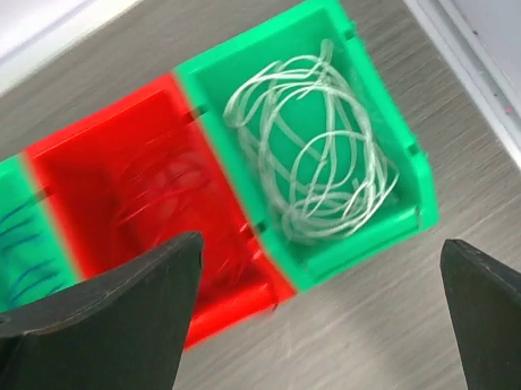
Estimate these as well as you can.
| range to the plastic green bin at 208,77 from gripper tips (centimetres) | 21 |
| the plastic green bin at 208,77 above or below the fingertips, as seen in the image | above |
